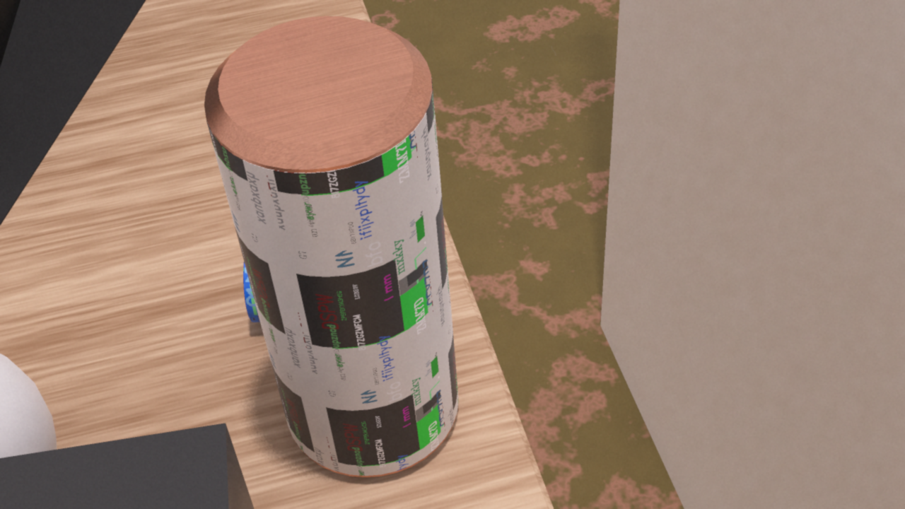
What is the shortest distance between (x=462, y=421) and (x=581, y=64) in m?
1.484

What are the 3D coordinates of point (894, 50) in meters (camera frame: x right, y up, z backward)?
(0.246, 0.113, -0.690)

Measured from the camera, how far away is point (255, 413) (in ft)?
1.267

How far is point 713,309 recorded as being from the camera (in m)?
1.084

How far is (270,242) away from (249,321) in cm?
12.3

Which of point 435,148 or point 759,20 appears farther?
point 759,20

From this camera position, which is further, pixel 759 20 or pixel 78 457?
pixel 759 20

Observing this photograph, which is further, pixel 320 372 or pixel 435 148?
pixel 320 372

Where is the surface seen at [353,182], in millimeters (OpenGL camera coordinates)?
(-22, 16, -275)

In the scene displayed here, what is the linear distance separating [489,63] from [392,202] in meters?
1.568

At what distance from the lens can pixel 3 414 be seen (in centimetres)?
32.6

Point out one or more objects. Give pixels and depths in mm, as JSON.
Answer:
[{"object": "can", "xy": [342, 235], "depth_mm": 287}]

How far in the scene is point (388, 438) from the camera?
35.1cm

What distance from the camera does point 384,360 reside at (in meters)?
0.325

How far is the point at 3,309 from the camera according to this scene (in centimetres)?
42.0

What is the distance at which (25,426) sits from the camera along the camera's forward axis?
33.1 cm

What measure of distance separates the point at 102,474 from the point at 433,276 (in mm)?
95

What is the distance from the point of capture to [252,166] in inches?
10.81
